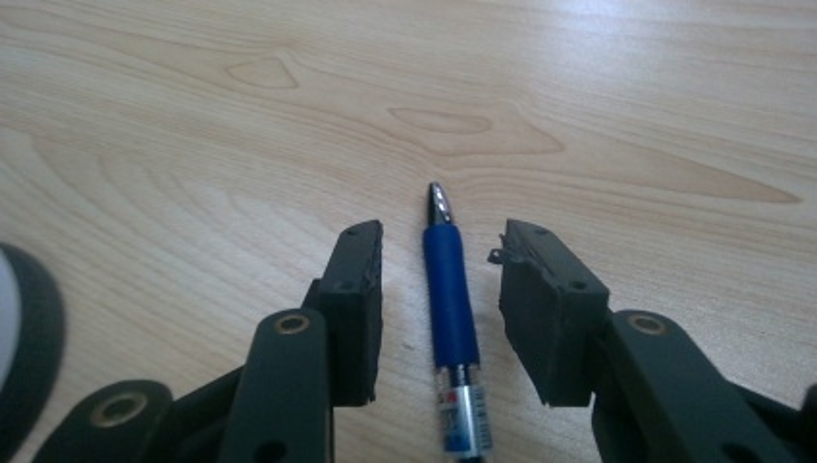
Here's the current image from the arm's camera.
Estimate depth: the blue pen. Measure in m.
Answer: 0.101m
